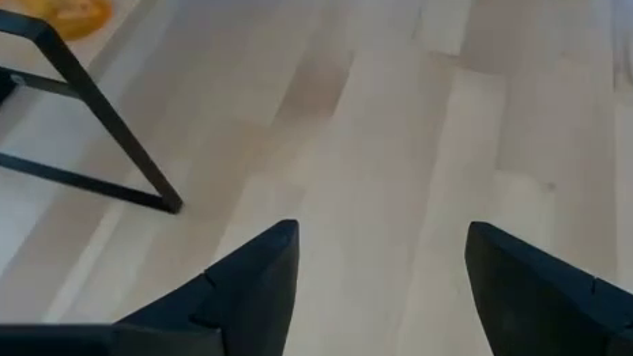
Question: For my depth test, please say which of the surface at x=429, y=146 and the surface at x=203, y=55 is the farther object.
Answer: Measured from the camera, the farther of the surface at x=429, y=146 and the surface at x=203, y=55 is the surface at x=203, y=55.

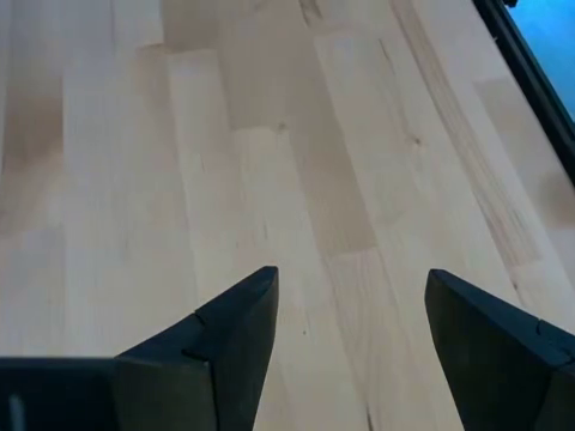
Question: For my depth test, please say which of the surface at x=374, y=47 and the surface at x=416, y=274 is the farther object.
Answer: Measured from the camera, the farther of the surface at x=374, y=47 and the surface at x=416, y=274 is the surface at x=374, y=47.

